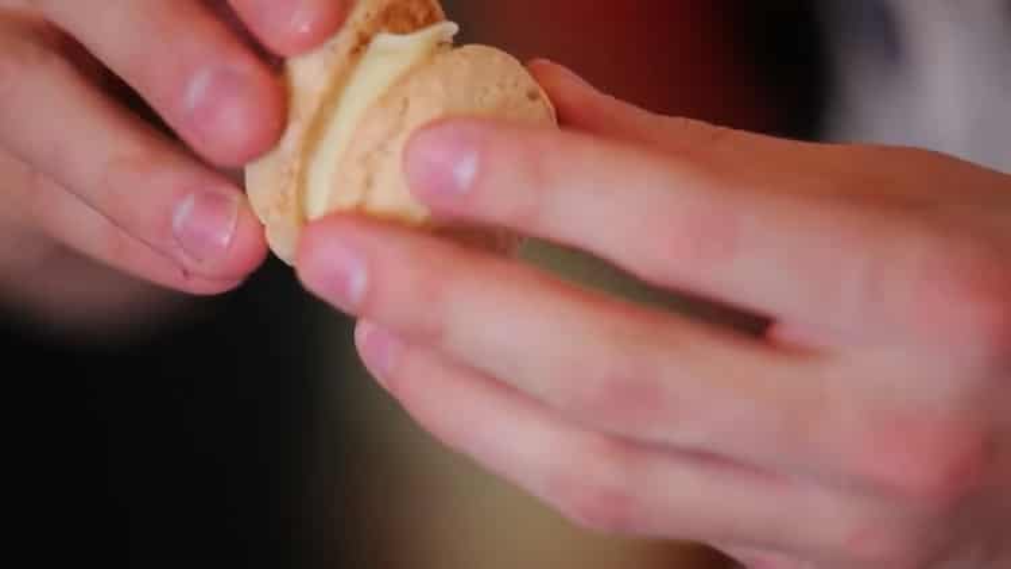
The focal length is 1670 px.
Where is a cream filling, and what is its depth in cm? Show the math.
Location: (361, 99)
Endpoints: (303, 212), (441, 22)
Apparent span = √((441 - 303)² + (212 - 22)²) = 235 px
Actual span ≈ 3.7 cm
Depth = focal length · actual span / apparent span = 1670 · 3.7 / 235 = 26.3 cm
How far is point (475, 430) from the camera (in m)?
0.262
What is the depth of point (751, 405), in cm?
24.4
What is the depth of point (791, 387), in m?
0.246
